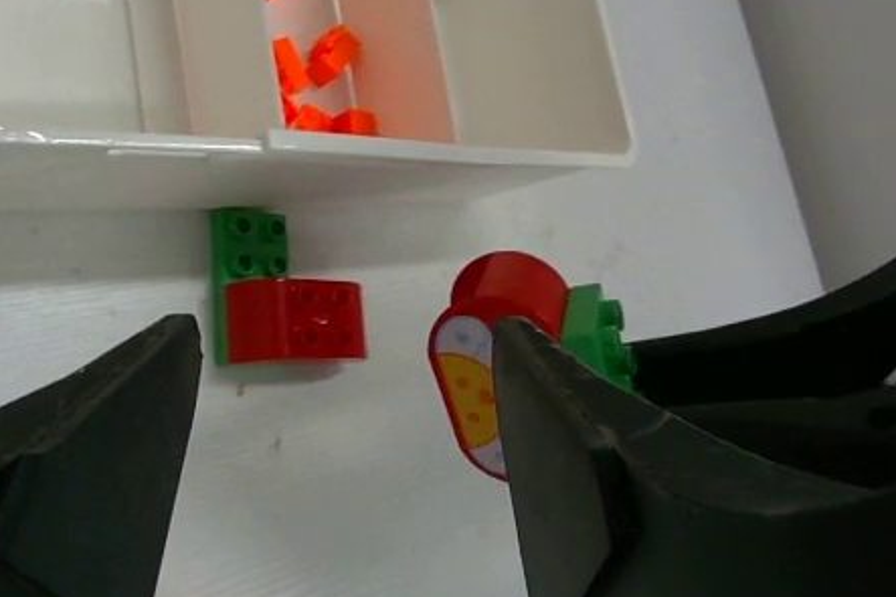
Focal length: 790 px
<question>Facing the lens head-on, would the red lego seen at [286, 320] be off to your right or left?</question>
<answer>Right.</answer>
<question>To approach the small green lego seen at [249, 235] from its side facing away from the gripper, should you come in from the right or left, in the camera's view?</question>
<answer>Left.</answer>
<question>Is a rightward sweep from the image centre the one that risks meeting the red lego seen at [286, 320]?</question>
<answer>No.</answer>
